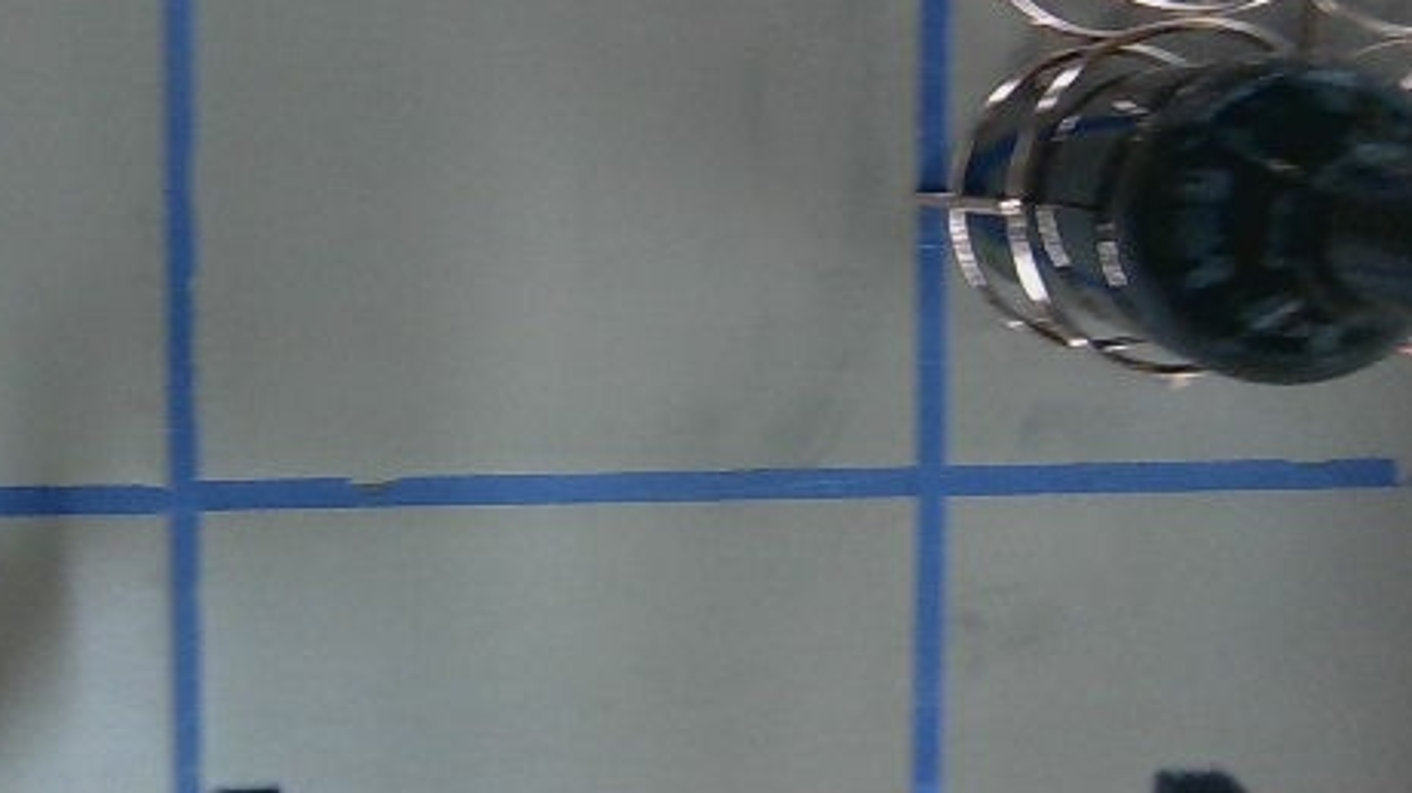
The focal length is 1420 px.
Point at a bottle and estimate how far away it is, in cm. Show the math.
Location: (1275, 218)
Edges: (1263, 381), (1279, 60)
Apparent span = √((1279 - 1263)² + (381 - 60)²) = 321 px
Physical span ≈ 6.8 cm
Distance from the camera = focal length · physical span / apparent span = 1420 · 6.8 / 321 = 30.1 cm
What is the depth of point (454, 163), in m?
0.458
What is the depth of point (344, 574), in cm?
46.6
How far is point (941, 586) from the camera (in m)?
0.467
